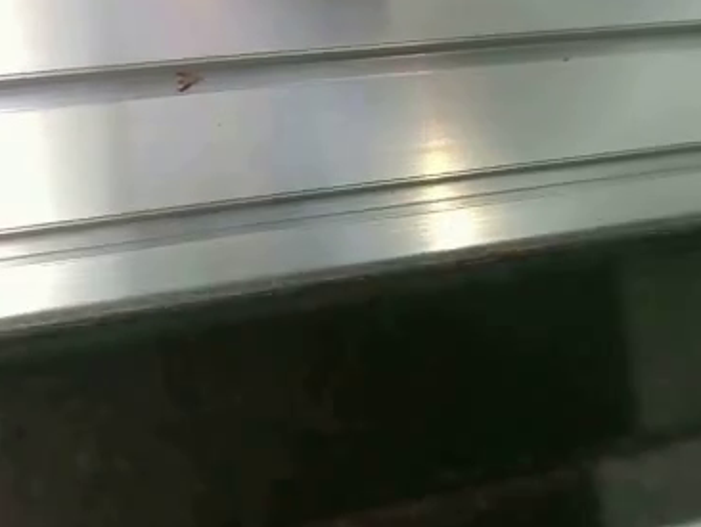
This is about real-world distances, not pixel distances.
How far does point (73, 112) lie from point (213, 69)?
0.129ft

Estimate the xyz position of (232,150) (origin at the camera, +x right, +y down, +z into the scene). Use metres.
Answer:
(-0.032, -0.031, 0.210)

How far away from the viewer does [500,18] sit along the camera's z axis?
0.231m

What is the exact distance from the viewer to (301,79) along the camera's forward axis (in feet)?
0.712

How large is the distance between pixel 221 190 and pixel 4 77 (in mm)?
63

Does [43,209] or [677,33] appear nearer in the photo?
[43,209]

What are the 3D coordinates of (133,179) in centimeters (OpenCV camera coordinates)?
(-5.8, -2.2, 20.4)

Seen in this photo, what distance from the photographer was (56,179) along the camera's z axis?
200 mm

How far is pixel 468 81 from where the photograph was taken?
0.226 meters

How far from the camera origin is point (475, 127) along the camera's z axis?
224 millimetres

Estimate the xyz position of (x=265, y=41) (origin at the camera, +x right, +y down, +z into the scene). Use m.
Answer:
(-0.024, -0.063, 0.217)

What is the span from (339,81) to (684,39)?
0.378 feet

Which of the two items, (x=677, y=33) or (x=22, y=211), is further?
(x=677, y=33)

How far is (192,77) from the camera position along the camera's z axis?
211mm

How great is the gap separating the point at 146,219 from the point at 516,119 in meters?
0.111

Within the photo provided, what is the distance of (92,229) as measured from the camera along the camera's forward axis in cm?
20.0

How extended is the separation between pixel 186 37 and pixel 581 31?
0.393 feet

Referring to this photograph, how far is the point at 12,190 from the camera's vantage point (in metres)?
0.197

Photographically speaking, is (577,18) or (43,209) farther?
(577,18)

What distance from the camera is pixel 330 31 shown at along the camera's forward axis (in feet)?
0.725

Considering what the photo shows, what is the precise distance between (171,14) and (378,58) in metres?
0.060
